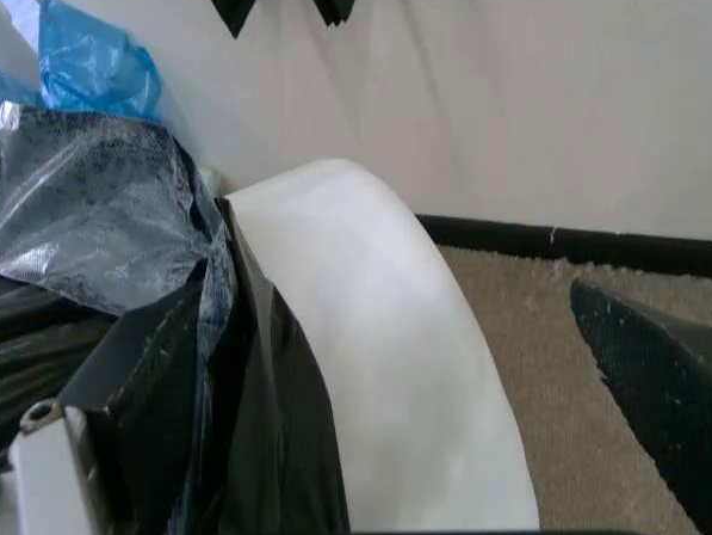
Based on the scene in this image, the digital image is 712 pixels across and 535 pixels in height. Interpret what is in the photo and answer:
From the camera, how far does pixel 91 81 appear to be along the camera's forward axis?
63.6 cm

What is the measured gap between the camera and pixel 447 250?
0.669 metres

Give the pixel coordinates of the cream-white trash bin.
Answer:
[384,342]

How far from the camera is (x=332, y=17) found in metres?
0.342

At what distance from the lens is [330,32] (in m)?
0.495

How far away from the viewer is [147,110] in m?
0.690

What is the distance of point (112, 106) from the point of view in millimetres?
650

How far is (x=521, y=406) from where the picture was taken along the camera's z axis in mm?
531

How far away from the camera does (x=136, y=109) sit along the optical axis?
0.671 meters
